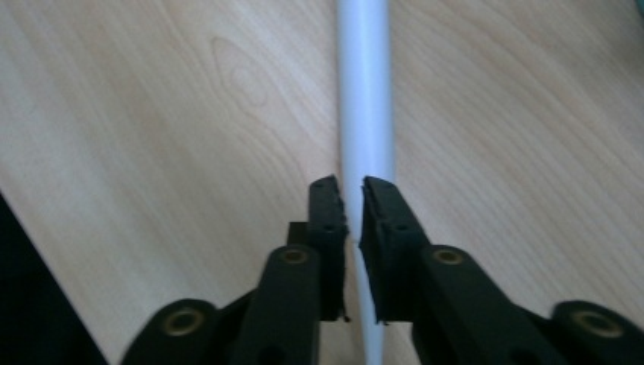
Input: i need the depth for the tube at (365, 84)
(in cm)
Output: 15.5 cm.
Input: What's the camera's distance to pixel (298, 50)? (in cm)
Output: 17.1 cm.
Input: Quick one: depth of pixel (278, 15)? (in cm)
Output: 17.3 cm.
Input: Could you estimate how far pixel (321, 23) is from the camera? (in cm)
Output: 17.2 cm.
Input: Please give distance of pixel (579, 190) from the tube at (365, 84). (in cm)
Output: 11.9 cm.
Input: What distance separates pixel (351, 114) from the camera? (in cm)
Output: 15.7 cm.
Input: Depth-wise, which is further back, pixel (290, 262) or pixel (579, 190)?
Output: Pixel (579, 190).
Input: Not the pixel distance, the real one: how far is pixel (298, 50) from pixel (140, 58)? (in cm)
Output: 8.2 cm.
